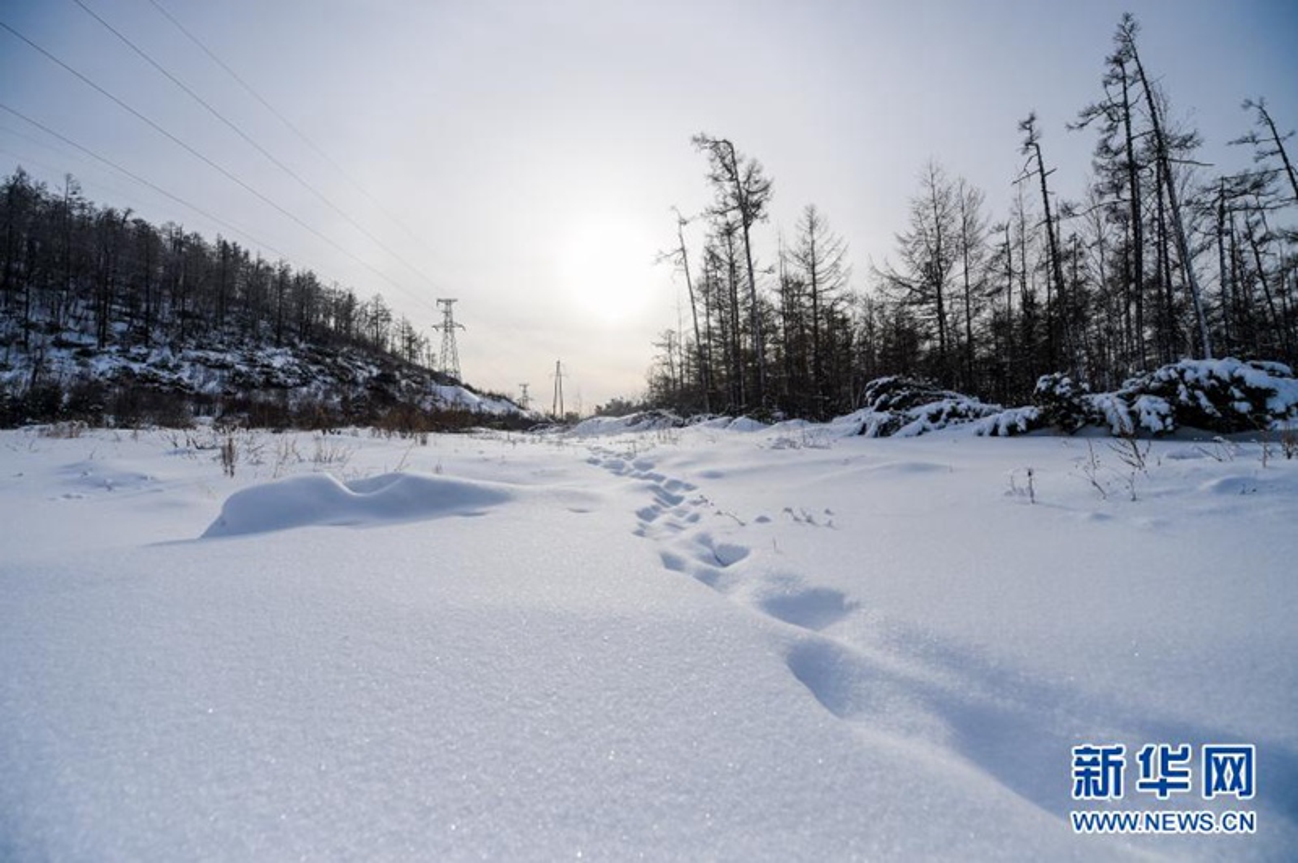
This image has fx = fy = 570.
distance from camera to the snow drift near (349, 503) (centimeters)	353
